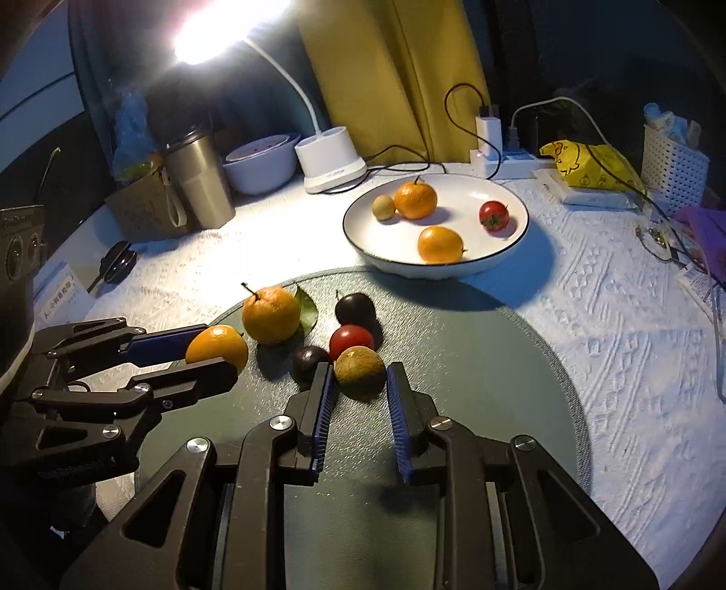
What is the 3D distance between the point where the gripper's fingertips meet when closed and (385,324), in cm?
7.2

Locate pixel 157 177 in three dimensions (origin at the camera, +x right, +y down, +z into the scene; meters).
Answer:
(-0.313, -0.186, 0.320)

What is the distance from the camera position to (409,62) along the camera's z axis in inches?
11.73

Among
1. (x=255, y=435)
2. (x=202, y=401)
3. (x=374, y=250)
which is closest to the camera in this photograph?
(x=255, y=435)

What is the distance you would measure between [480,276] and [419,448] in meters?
0.172

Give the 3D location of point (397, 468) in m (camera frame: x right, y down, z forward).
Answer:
(0.019, 0.088, 0.125)

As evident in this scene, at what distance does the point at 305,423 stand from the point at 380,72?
1.422ft

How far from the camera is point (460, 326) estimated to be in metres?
0.181

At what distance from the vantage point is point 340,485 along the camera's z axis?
0.123 m

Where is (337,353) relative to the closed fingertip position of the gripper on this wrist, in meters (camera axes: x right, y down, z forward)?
(-0.014, -0.003, 0.034)

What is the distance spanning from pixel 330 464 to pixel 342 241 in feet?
0.720

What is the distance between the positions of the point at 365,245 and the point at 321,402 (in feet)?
0.619

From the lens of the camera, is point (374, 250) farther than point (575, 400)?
Yes

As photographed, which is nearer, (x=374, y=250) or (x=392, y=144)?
(x=374, y=250)

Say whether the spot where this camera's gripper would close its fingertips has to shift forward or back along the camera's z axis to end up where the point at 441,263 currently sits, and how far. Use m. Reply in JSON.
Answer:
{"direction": "forward", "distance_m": 0.058}

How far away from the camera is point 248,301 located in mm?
190

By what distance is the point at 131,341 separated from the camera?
0.116m

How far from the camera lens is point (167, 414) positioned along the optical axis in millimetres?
172

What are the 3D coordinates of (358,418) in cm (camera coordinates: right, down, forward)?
(-0.1, 7.0, 15.1)

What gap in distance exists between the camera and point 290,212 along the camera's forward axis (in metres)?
0.378

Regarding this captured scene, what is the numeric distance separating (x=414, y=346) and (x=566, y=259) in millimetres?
166

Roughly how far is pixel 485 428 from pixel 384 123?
439 millimetres

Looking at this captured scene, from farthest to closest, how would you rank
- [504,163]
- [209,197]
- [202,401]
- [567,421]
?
[209,197] > [504,163] > [202,401] > [567,421]

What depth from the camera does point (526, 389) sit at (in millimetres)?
136

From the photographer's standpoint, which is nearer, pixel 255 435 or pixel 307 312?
pixel 255 435

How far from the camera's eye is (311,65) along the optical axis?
1.085ft

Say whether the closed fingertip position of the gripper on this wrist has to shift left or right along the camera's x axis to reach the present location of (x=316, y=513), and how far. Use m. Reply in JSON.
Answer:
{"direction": "left", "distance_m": 0.024}
